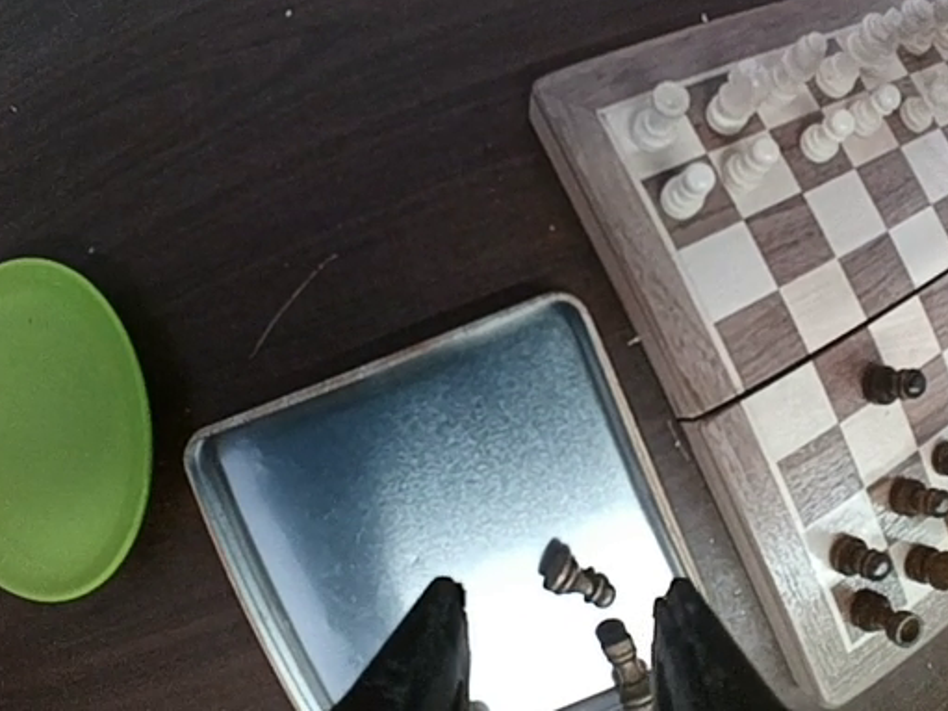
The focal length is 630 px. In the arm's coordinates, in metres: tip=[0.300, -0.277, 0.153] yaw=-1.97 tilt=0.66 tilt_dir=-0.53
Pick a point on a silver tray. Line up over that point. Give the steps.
Silver tray: pixel (486, 442)
Spot straight below the gripper: (524, 505)
Error right in the picture: about -0.015 m
Error up in the picture: about 0.024 m
Picture right, in the arm's axes = (cos(yaw), sin(yaw)) = (cos(-1.97), sin(-1.97)) = (-0.389, -0.921)
Picture up, in the arm's axes = (-sin(yaw), cos(yaw)) = (0.921, -0.389)
Move = error right * picture right + error up * picture up = -0.015 * (-0.389, -0.921) + 0.024 * (0.921, -0.389) = (0.028, 0.004) m
Target = tip + move = (0.300, -0.277) + (0.028, 0.004) = (0.328, -0.273) m
Distance to move = sqrt(0.028^2 + 0.004^2) = 0.028 m
Lined up already (within 0.02 m)? 0.028 >= 0.02, so no
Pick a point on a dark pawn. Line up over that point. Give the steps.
Dark pawn: pixel (874, 613)
Spot straight below the gripper: (524, 505)
Error right in the picture: about 0.134 m
Error up in the picture: about -0.049 m
Picture right, in the arm's axes = (cos(yaw), sin(yaw)) = (cos(-1.97), sin(-1.97)) = (-0.389, -0.921)
Picture up, in the arm's axes = (-sin(yaw), cos(yaw)) = (0.921, -0.389)
Move = error right * picture right + error up * picture up = 0.134 * (-0.389, -0.921) + (-0.049) * (0.921, -0.389) = (-0.097, -0.104) m
Target = tip + move = (0.300, -0.277) + (-0.097, -0.104) = (0.203, -0.381) m
Distance to move = sqrt((-0.097)^2 + (-0.104)^2) = 0.142 m
Lined up already (within 0.02 m)? 0.142 >= 0.02, so no
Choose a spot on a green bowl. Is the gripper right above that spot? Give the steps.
Green bowl: pixel (45, 394)
Spot straight below the gripper: (524, 505)
Error right in the picture: about -0.219 m
Error up in the picture: about 0.029 m
Picture right, in the arm's axes = (cos(yaw), sin(yaw)) = (cos(-1.97), sin(-1.97)) = (-0.389, -0.921)
Picture up, in the arm's axes = (-sin(yaw), cos(yaw)) = (0.921, -0.389)
Move = error right * picture right + error up * picture up = -0.219 * (-0.389, -0.921) + 0.029 * (0.921, -0.389) = (0.112, 0.190) m
Target = tip + move = (0.300, -0.277) + (0.112, 0.190) = (0.412, -0.087) m
Distance to move = sqrt(0.112^2 + 0.190^2) = 0.221 m
Lined up (within 0.02 m)? 0.221 >= 0.02, so no
